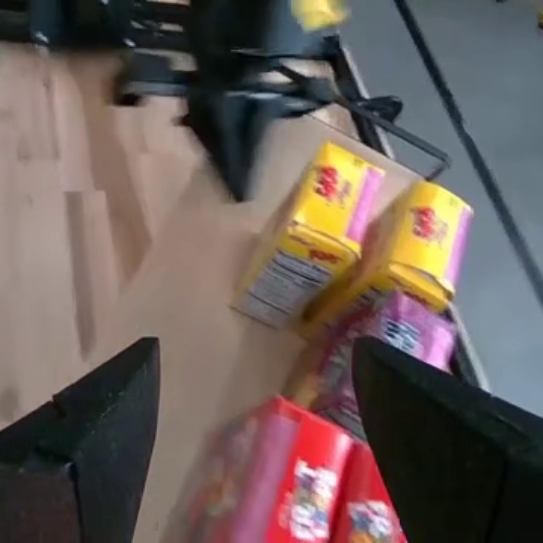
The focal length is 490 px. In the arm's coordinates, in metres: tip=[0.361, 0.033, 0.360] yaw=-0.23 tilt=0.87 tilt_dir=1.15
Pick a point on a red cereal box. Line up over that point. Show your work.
Red cereal box: at (365, 522)
Where the gripper would land: (132, 484)
Gap right in the picture ≈ 0.076 m
Gap up in the picture ≈ -0.032 m
Picture right, in the arm's axes = (cos(yaw), sin(yaw)) = (cos(-0.23), sin(-0.23)) = (0.974, -0.228)
Picture up, in the arm's axes = (-sin(yaw), cos(yaw)) = (0.228, 0.974)
Move = gap right * picture right + gap up * picture up = 0.076 * (0.974, -0.228) + (-0.032) * (0.228, 0.974) = (0.067, -0.048) m
New position = tip + move = (0.361, 0.033) + (0.067, -0.048) = (0.428, -0.015) m
Distance to move = sqrt(0.067^2 + (-0.048)^2) = 0.082 m
Lined up before the move (within 0.02 m)? 0.082 >= 0.02, so no
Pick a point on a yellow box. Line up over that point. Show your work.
Yellow box: at (415, 239)
Where the gripper would land: (132, 484)
Gap right in the picture ≈ 0.127 m
Gap up in the picture ≈ 0.109 m
Picture right, in the arm's axes = (cos(yaw), sin(yaw)) = (cos(-0.23), sin(-0.23)) = (0.974, -0.228)
Picture up, in the arm's axes = (-sin(yaw), cos(yaw)) = (0.228, 0.974)
Move = gap right * picture right + gap up * picture up = 0.127 * (0.974, -0.228) + 0.109 * (0.228, 0.974) = (0.149, 0.077) m
New position = tip + move = (0.361, 0.033) + (0.149, 0.077) = (0.510, 0.110) m
Distance to move = sqrt(0.149^2 + 0.077^2) = 0.168 m
Lined up before the move (within 0.02 m)? 0.168 >= 0.02, so no
